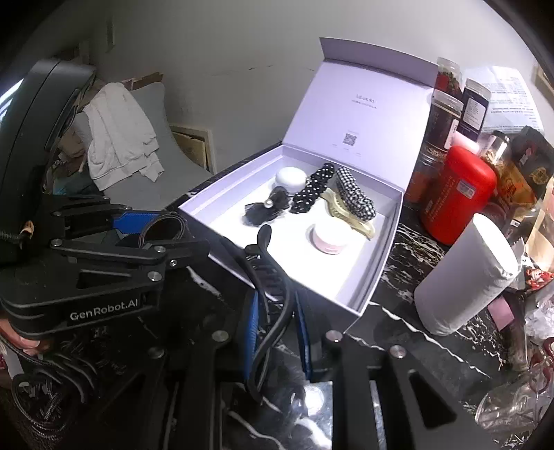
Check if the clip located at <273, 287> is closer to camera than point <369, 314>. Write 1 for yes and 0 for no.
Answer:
1
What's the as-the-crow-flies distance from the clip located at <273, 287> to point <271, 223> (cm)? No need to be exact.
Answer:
17 cm
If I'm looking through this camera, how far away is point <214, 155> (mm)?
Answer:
891 mm
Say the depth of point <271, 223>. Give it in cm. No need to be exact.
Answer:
29 cm
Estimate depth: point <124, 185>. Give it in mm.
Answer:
666 mm
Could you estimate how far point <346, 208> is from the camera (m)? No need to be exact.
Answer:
0.29 m
